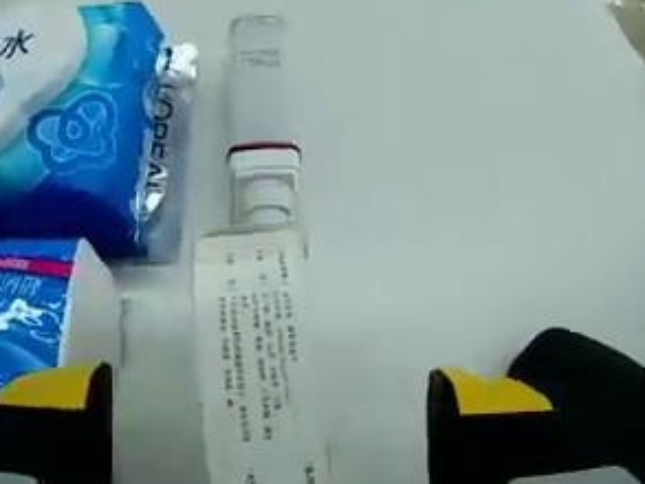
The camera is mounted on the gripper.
The camera depth at the wipes seen at column 25, row 115 is 5.1 in.
The camera sees the tube seen at column 263, row 91 at a depth of 7.2 in.
The extra depth of the tabletop seen at column 483, row 113 over the spot at column 3, row 71 is 3.9 in.
A string stretched from the wipes seen at column 25, row 115 to the tube seen at column 263, row 91 would measure 3.8 in.
